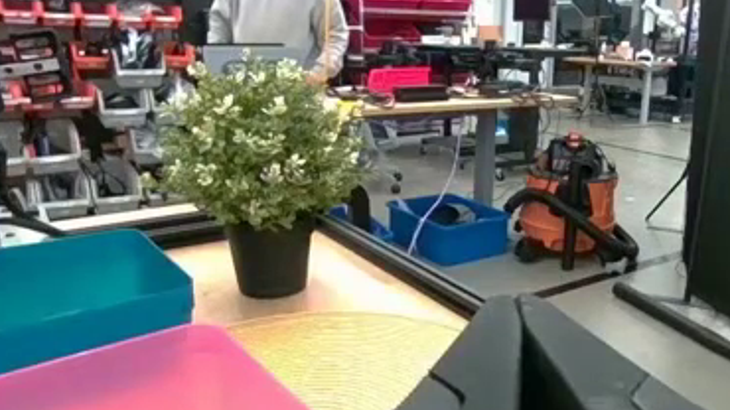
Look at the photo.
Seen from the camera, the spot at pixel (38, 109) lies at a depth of 6 ft.
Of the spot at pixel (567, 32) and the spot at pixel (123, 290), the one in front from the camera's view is the spot at pixel (123, 290).
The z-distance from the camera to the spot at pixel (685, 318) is 7 ft.
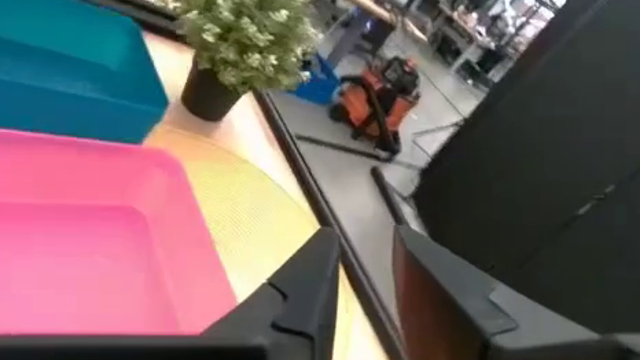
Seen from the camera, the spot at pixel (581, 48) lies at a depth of 7 ft.
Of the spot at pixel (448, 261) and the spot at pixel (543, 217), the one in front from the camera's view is the spot at pixel (448, 261).
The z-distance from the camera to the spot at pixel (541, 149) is 6 ft.
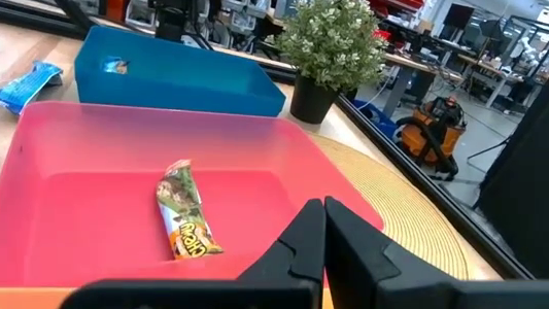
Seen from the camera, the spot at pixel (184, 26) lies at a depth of 2 ft.
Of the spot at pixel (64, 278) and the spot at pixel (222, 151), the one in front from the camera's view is the spot at pixel (64, 278).
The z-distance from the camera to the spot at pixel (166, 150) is 1 ft.
